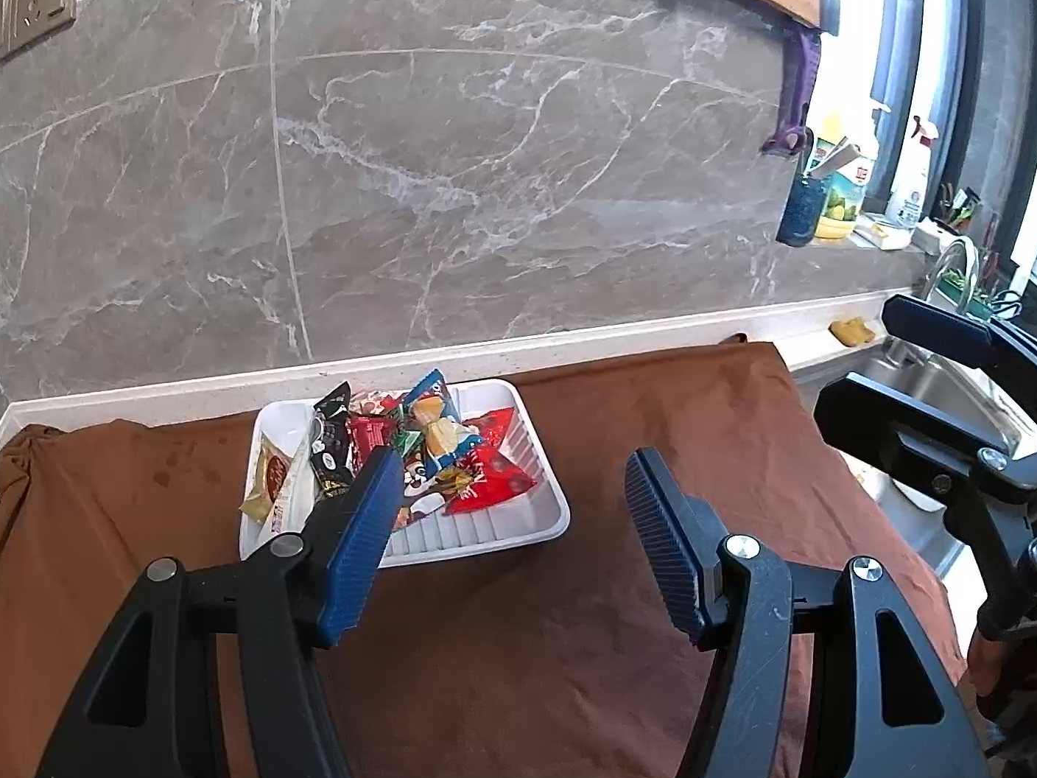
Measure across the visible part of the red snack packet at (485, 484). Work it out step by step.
Physical span ≈ 5.0 cm
Edges: (470, 451), (494, 504)
Apparent span = √((494 - 470)² + (504 - 451)²) = 58 px
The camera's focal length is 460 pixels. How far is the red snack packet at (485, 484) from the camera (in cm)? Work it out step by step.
Depth = focal length × physical span / apparent span = 460 × 5.0 / 58 = 39.7 cm
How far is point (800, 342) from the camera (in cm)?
67.1
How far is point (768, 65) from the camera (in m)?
0.388
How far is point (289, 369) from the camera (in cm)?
42.7
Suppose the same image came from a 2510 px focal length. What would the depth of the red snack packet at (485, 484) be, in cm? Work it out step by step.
Depth = focal length × physical span / apparent span = 2510 × 5.0 / 58 = 216.4 cm
